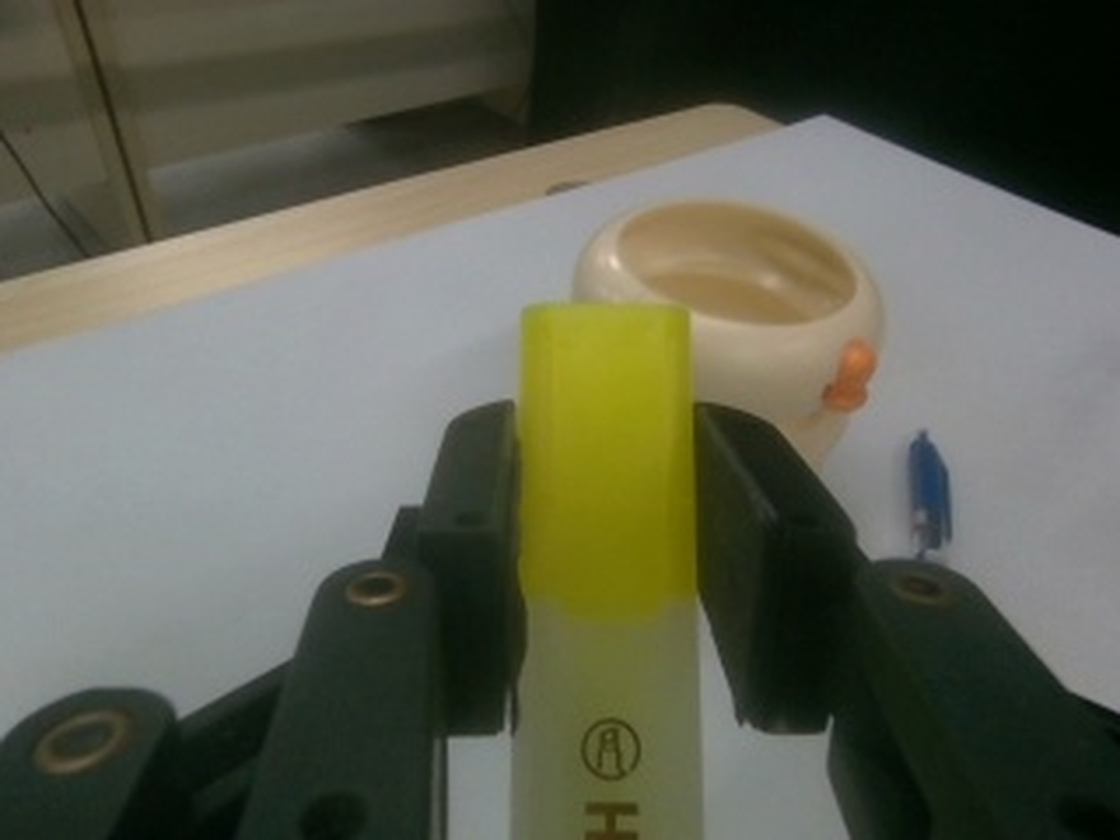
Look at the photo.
The yellow cap has a depth from the camera of 9.1 cm.
Judging from the image, the yellow cap is about 3.7 cm long.
The real width of the yellow cap is roughly 2.1 cm.
The distance separating the yellow cap at pixel [607, 561] and the yellow highlighter at pixel [607, 743] is roughly 2.0 cm.
